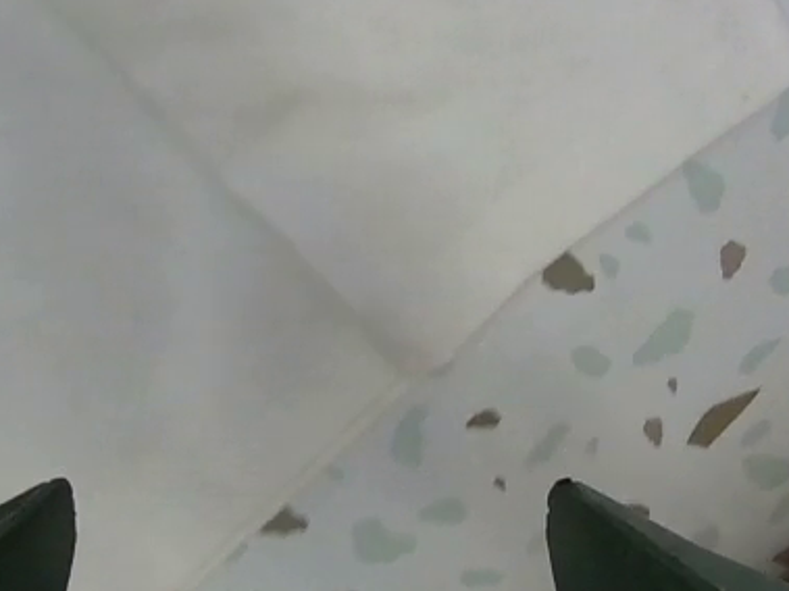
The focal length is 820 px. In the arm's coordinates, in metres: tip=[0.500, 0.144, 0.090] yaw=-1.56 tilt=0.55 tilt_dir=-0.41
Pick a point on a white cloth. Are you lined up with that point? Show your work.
White cloth: pixel (436, 80)
Spot straight below the gripper: (243, 363)
Gap right in the picture ≈ 0.050 m
Gap up in the picture ≈ 0.070 m
Picture right, in the arm's axes = (cos(yaw), sin(yaw)) = (cos(-1.56), sin(-1.56)) = (0.011, -1.000)
Picture up, in the arm's axes = (-sin(yaw), cos(yaw)) = (1.000, 0.011)
Move = gap right × picture right + gap up × picture up = 0.050 × (0.011, -1.000) + 0.070 × (1.000, 0.011) = (0.071, -0.049) m
New position = tip + move = (0.500, 0.144) + (0.071, -0.049) = (0.571, 0.095) m
Length of the move = √(0.071² + (-0.049)²) = 0.086 m
Lined up (within 0.02 m)? 0.086 ≥ 0.02, so no
